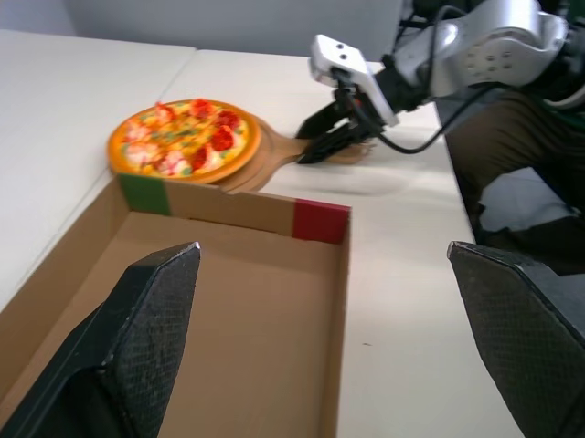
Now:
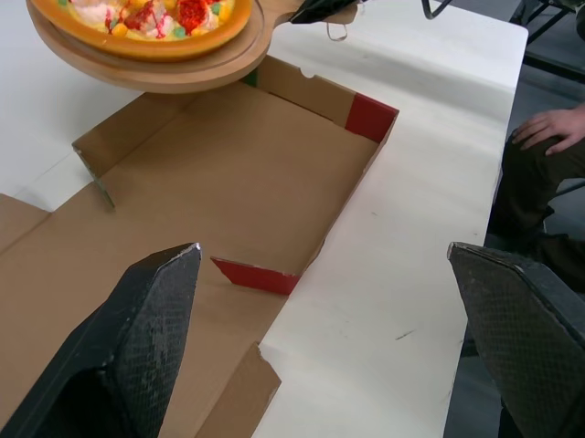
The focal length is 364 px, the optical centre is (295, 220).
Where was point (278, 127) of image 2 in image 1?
[213, 263]
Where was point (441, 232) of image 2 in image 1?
[450, 340]
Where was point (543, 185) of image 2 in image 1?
[476, 193]
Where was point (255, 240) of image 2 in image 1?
out of view
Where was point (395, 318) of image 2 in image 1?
out of view
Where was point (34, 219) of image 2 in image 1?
out of view
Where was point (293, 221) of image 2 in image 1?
[274, 402]
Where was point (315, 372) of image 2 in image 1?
out of view
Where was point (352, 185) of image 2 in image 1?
[328, 315]
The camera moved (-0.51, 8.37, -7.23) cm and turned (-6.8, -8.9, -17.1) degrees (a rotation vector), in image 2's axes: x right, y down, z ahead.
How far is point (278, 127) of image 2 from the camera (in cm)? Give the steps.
Match in image 1: (213, 263)
Lens distortion: small
With the camera's turn undone = (213, 263) rotated by (6.8, 8.9, 17.1) degrees = (268, 203)
Shift in y = 203 - 127 = 76 px
Pixels from centre = 203 - 220 = -17 px
Depth = (focal length * move down - pixels from centre * move ahead) / shift = (364 * 8.37 - (-17) * (-7.23)) / 76 = (3046.68 - 122.91) / 76 = 2923.77 / 76 = 38.5 cm
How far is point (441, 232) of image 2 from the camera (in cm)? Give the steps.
Match in image 1: (450, 340)
Lens distortion: small
With the camera's turn undone = (450, 340) rotated by (6.8, 8.9, 17.1) degrees = (475, 351)
Shift in y = 351 - 232 = 119 px
Pixels from centre = 351 - 220 = 131 px
Depth = (focal length * move down - pixels from centre * move ahead) / shift = (364 * 8.37 - 131 * (-7.23)) / 119 = (3046.68 - (-947.13)) / 119 = 3993.81 / 119 = 33.6 cm
